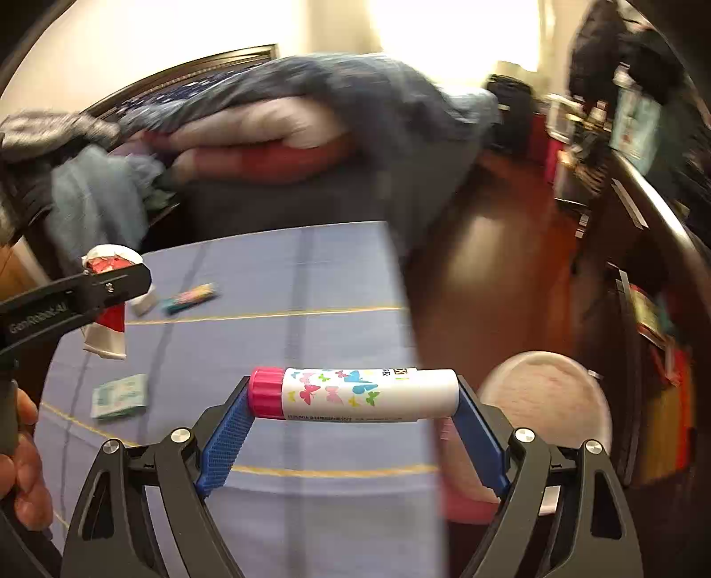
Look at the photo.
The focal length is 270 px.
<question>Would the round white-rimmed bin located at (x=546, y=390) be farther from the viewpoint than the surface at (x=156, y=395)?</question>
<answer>Yes.</answer>
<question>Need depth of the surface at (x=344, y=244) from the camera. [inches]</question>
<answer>Roughly 13.6 inches.</answer>
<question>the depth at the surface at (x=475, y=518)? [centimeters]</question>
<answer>38.1 centimeters from the camera.</answer>
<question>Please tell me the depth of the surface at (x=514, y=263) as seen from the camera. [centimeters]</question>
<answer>Roughly 101.6 centimeters from the viewpoint.</answer>
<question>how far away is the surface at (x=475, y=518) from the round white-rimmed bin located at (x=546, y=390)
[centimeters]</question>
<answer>My estimate is 30.1 centimeters.</answer>
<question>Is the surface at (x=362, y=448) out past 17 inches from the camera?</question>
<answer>No.</answer>
